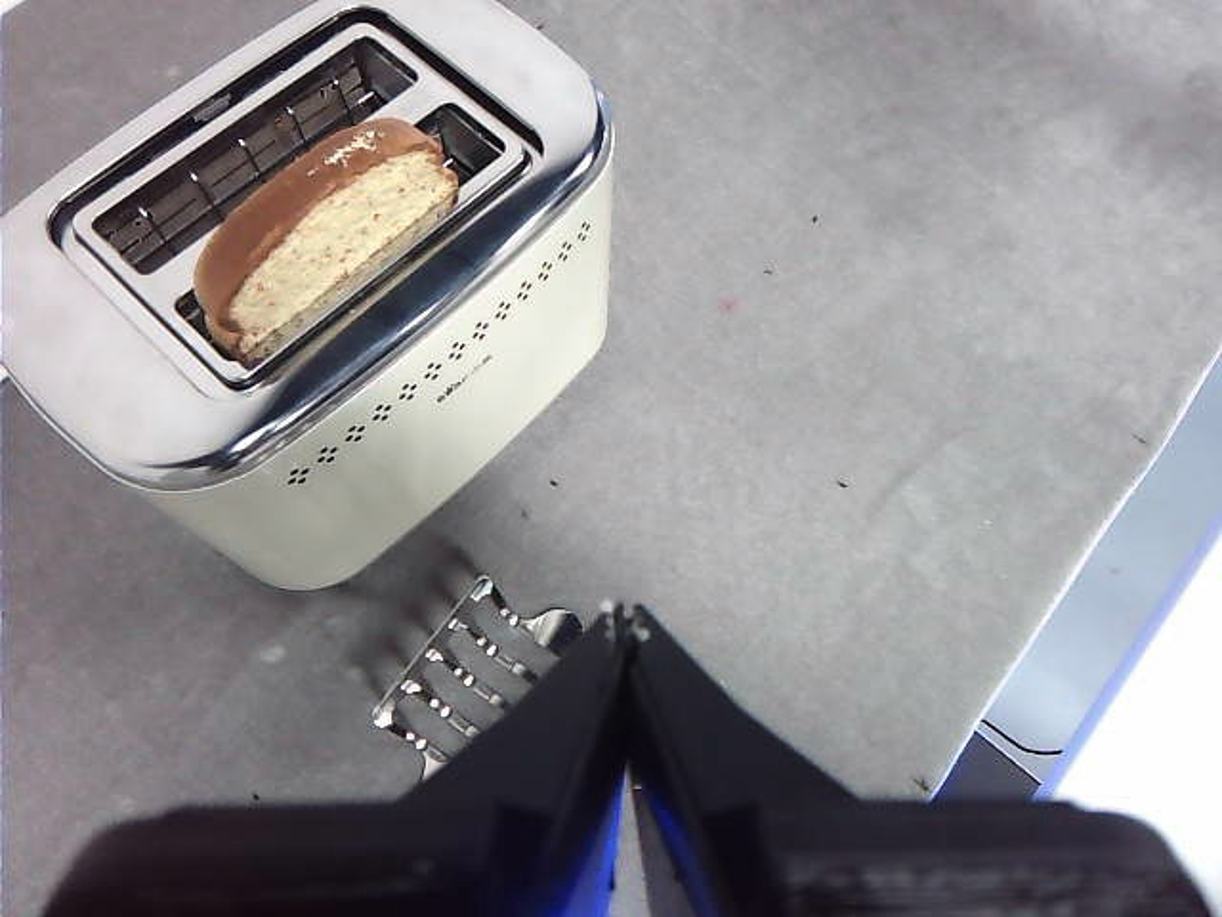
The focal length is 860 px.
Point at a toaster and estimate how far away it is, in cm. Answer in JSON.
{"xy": [298, 459], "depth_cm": 32.9}
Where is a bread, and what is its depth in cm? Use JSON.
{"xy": [371, 186], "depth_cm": 30.5}
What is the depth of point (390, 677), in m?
0.452
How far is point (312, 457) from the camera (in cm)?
33.5
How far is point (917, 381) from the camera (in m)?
0.529
